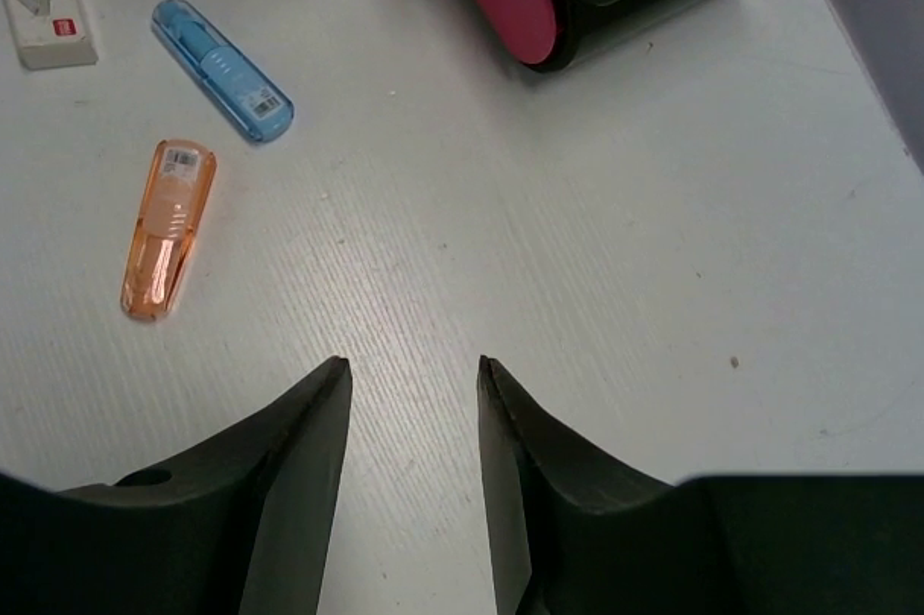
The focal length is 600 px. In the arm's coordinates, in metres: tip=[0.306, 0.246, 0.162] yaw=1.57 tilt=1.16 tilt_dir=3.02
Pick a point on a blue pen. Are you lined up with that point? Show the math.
Blue pen: at (249, 99)
Going straight down, the gripper lands at: (341, 413)
Error right in the picture ≈ -0.055 m
Error up in the picture ≈ 0.149 m
Picture right, in the arm's axes = (cos(yaw), sin(yaw)) = (cos(1.57), sin(1.57)) = (0.001, 1.000)
Picture up, in the arm's axes = (-sin(yaw), cos(yaw)) = (-1.000, 0.001)
Move = error right × picture right + error up × picture up = -0.055 × (0.001, 1.000) + 0.149 × (-1.000, 0.001) = (-0.149, -0.055) m
Goal = tip + move = (0.306, 0.246) + (-0.149, -0.055) = (0.157, 0.191) m
Distance to move = √((-0.149)² + (-0.055)²) = 0.159 m
Lined up (within 0.02 m)? 0.159 ≥ 0.02, so no
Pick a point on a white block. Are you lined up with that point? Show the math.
White block: at (47, 23)
Going straight down, the gripper lands at: (341, 413)
Error right in the picture ≈ -0.146 m
Error up in the picture ≈ 0.171 m
Picture right, in the arm's axes = (cos(yaw), sin(yaw)) = (cos(1.57), sin(1.57)) = (0.001, 1.000)
Picture up, in the arm's axes = (-sin(yaw), cos(yaw)) = (-1.000, 0.001)
Move = error right × picture right + error up × picture up = -0.146 × (0.001, 1.000) + 0.171 × (-1.000, 0.001) = (-0.171, -0.146) m
Goal = tip + move = (0.306, 0.246) + (-0.171, -0.146) = (0.135, 0.100) m
Distance to move = √((-0.171)² + (-0.146)²) = 0.225 m
Lined up (within 0.02 m)? 0.225 ≥ 0.02, so no
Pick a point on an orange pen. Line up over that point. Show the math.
Orange pen: at (183, 169)
Going straight down, the gripper lands at: (341, 413)
Error right in the picture ≈ -0.081 m
Error up in the picture ≈ 0.109 m
Picture right, in the arm's axes = (cos(yaw), sin(yaw)) = (cos(1.57), sin(1.57)) = (0.001, 1.000)
Picture up, in the arm's axes = (-sin(yaw), cos(yaw)) = (-1.000, 0.001)
Move = error right × picture right + error up × picture up = -0.081 × (0.001, 1.000) + 0.109 × (-1.000, 0.001) = (-0.109, -0.081) m
Goal = tip + move = (0.306, 0.246) + (-0.109, -0.081) = (0.197, 0.165) m
Distance to move = √((-0.109)² + (-0.081)²) = 0.136 m
Lined up to begin with (within 0.02 m)? 0.136 ≥ 0.02, so no
